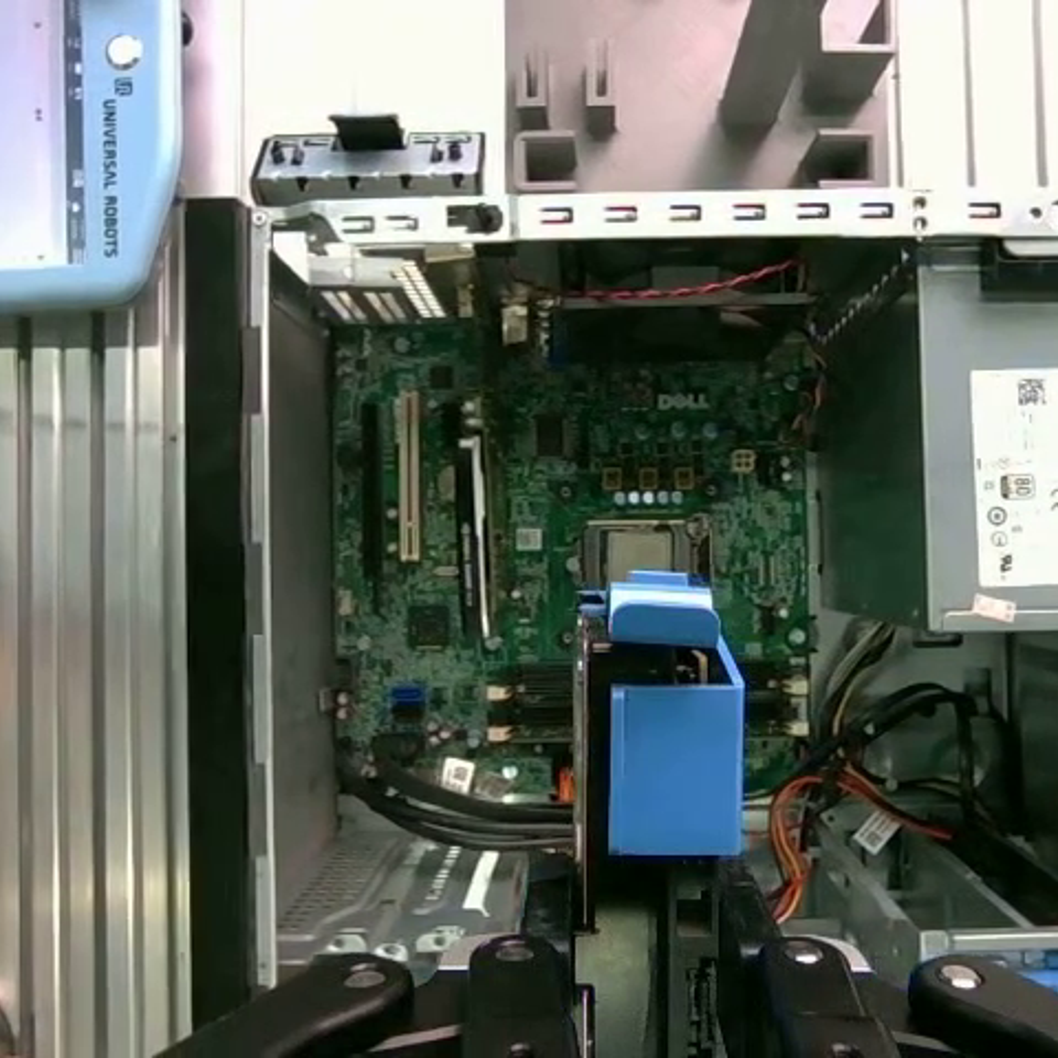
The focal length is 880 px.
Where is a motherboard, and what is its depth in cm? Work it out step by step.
Location: (602, 497)
Edges: (336, 561), (808, 551)
Size in pixels = √((808 - 336)² + (561 - 551)²) = 472 px
Actual size ≈ 24.3 cm
Distance = focal length · actual size / size in pixels = 880 · 24.3 / 472 = 45.3 cm
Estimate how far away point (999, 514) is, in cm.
31.0
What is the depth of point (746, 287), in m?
0.311
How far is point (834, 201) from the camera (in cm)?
29.7
